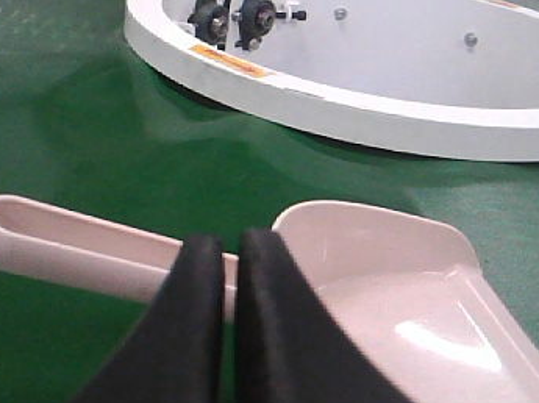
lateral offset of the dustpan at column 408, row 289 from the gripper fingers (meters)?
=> For the dustpan at column 408, row 289: 0.106 metres to the right.
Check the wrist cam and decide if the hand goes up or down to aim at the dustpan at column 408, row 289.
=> It's down.
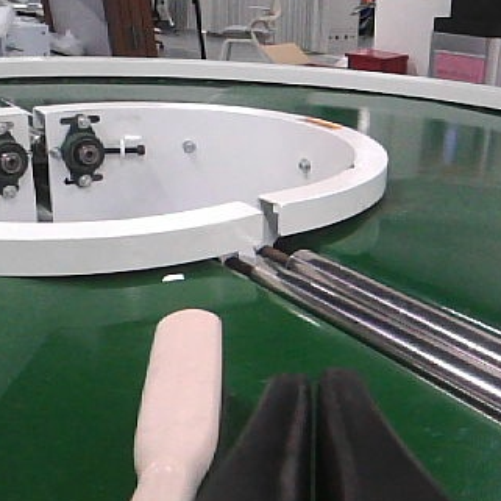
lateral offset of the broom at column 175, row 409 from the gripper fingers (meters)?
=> For the broom at column 175, row 409: 0.058 metres to the left.
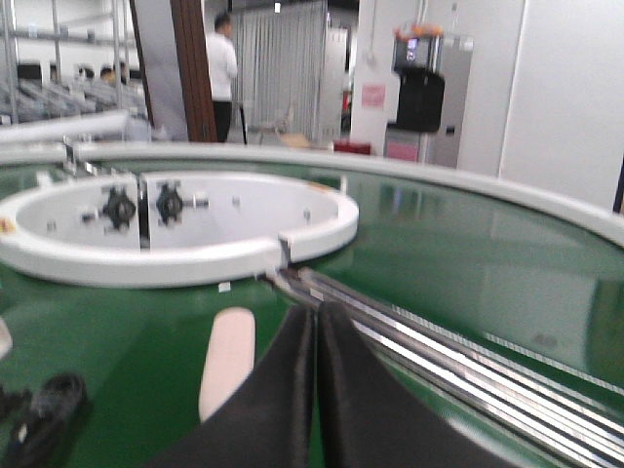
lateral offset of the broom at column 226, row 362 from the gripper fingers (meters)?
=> For the broom at column 226, row 362: 0.063 metres to the left.
